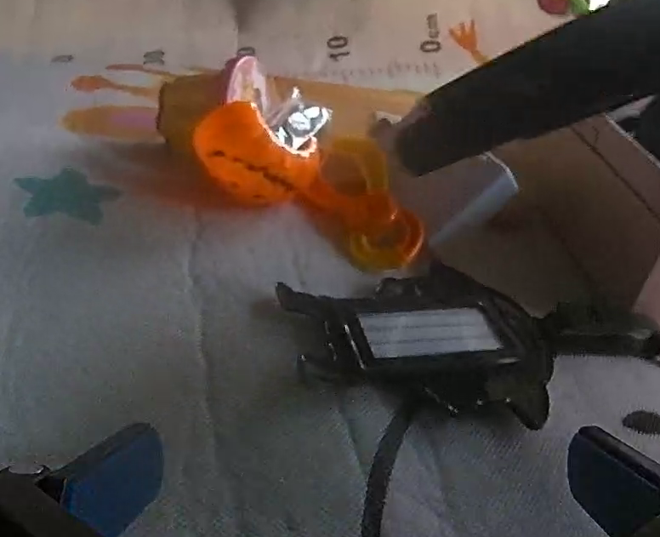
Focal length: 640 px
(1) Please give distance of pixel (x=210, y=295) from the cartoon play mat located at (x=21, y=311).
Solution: 0.066 metres.
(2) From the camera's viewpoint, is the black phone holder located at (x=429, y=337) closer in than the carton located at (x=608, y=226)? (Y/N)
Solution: Y.
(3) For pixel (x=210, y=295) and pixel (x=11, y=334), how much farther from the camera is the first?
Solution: 0.044 metres.
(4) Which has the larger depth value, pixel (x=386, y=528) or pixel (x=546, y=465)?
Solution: Pixel (x=546, y=465).
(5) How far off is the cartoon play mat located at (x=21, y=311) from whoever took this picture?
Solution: 0.183 metres.
